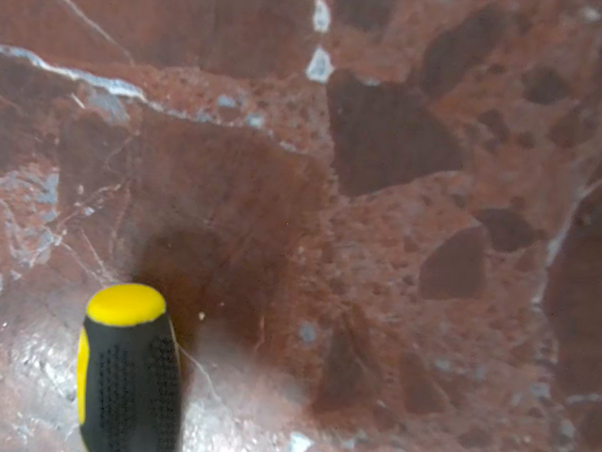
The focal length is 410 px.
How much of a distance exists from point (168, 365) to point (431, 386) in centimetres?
6.6

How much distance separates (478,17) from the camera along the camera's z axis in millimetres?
101

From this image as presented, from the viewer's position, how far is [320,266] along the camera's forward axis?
105 mm

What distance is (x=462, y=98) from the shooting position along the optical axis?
10.3 cm

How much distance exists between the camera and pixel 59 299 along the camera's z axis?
99mm

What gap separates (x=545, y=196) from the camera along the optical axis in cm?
10.8

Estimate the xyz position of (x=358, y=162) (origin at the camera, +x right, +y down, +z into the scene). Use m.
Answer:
(0.012, -0.013, 0.103)

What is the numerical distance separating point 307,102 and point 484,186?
1.67 inches

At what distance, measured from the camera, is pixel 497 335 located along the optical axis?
0.112 metres

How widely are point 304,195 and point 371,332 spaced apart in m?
0.036

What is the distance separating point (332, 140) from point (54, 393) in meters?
0.099

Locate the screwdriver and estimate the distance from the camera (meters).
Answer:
[128,404], 0.079 meters

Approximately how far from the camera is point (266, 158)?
0.329 ft

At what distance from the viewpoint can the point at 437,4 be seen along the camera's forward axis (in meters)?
0.100

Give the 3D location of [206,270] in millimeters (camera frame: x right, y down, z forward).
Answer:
(-24, 11, 102)
